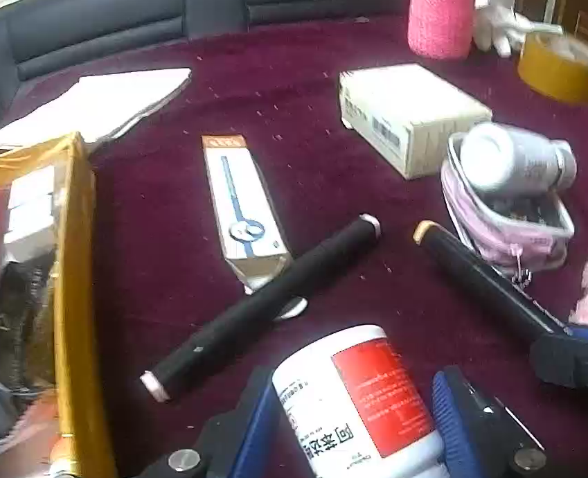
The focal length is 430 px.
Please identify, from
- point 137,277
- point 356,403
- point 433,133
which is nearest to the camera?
point 356,403

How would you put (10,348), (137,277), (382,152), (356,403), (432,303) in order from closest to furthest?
(356,403) < (10,348) < (432,303) < (137,277) < (382,152)

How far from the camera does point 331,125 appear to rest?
0.345 m

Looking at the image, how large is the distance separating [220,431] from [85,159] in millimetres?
275

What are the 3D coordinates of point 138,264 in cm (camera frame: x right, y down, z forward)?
(-9.4, 1.4, 24.3)

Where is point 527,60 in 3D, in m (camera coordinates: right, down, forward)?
(0.257, -0.211, 0.404)

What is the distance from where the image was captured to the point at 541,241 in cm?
19.4

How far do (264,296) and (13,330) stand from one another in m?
0.126

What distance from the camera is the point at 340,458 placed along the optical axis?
0.091m

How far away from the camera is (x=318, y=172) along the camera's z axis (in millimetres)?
295

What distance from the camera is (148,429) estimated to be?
0.167 m

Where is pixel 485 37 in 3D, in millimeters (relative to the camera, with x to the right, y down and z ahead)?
(248, -278, 488)

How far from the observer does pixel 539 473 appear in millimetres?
63

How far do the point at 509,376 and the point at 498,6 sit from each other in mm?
503

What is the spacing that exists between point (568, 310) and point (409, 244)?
9.8cm

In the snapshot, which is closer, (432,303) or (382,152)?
(432,303)

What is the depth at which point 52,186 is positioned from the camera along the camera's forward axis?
25.0 centimetres

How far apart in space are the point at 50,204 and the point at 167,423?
0.506 ft

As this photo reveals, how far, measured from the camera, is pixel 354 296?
0.212 m

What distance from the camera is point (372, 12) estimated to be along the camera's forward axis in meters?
1.298

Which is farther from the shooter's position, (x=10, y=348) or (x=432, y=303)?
(x=432, y=303)

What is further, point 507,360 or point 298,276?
point 298,276

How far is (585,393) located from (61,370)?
22.7cm
